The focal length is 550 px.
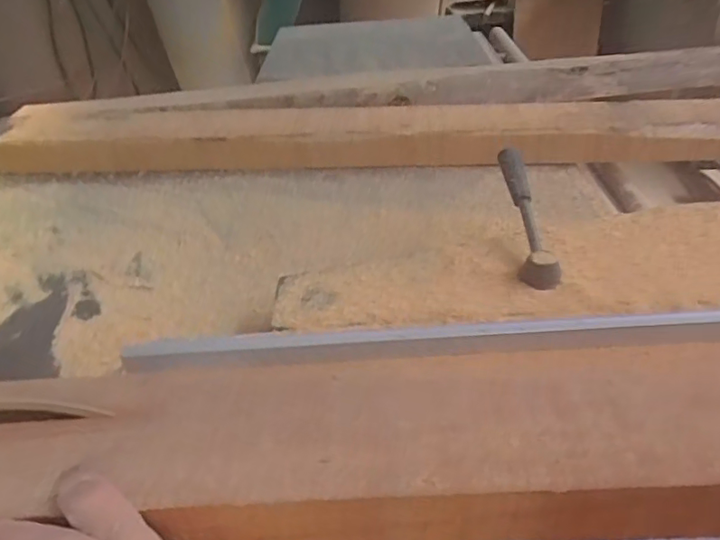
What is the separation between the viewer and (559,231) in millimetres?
528

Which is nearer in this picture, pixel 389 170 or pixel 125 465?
pixel 125 465

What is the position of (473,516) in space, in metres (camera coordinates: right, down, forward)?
(0.069, 0.148, 0.332)

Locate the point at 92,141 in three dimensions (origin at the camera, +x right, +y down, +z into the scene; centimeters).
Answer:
(-39.5, -19.1, 82.5)

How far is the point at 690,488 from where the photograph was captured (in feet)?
1.042

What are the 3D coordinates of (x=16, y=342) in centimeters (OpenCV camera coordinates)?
(-33.1, 7.0, 54.7)

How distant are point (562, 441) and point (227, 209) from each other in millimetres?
520

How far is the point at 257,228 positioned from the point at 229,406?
333mm

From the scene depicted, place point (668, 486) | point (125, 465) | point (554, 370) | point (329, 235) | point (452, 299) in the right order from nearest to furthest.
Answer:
point (668, 486), point (125, 465), point (554, 370), point (452, 299), point (329, 235)

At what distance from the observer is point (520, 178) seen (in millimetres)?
521

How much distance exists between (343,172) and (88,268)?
0.346 m

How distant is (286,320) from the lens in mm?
462

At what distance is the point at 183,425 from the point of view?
0.372 metres

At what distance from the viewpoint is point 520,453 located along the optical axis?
13.22 inches

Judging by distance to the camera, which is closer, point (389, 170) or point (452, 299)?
point (452, 299)

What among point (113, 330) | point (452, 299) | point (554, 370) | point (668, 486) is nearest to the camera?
point (668, 486)

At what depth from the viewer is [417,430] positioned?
0.355m

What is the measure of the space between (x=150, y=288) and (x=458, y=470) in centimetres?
40.4

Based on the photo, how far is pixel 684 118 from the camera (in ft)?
2.380

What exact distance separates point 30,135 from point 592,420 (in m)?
0.890

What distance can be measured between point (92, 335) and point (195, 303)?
98mm

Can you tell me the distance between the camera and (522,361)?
1.316 feet
